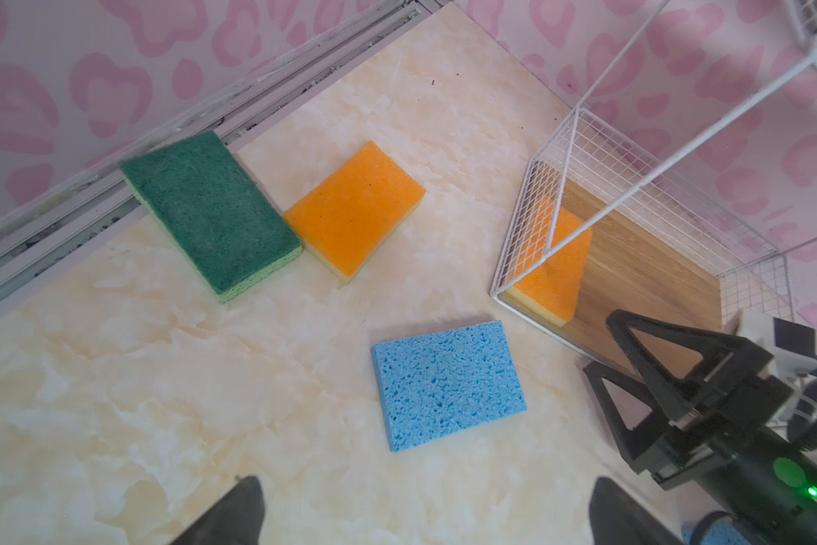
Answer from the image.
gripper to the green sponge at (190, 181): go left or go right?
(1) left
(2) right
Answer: (1) left
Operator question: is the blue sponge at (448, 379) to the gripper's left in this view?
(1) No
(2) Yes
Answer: (1) No
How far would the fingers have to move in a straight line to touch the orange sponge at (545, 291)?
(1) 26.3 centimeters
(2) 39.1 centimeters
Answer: (1) 26.3 centimeters
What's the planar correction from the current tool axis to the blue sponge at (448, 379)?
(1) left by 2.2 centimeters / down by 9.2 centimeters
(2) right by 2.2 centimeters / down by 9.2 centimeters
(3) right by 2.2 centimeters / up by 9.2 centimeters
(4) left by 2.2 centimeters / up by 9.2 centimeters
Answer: (2) right by 2.2 centimeters / down by 9.2 centimeters
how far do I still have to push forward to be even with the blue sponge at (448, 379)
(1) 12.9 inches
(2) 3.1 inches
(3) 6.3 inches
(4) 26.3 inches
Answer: (3) 6.3 inches
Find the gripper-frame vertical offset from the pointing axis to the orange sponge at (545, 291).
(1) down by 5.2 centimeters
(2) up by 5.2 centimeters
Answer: (1) down by 5.2 centimeters
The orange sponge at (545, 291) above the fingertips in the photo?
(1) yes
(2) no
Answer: (1) yes
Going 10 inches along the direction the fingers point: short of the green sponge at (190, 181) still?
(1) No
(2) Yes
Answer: (1) No
